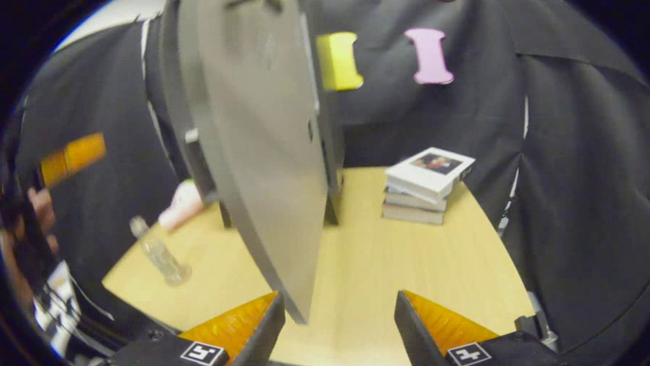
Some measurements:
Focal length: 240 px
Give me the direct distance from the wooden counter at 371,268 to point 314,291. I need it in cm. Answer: 12.9
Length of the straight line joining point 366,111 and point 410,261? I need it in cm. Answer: 67.3
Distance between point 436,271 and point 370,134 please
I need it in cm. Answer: 67.0
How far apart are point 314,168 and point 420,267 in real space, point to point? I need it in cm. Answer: 30.7
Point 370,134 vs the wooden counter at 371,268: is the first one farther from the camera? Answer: Yes
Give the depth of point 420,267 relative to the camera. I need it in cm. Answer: 41.3
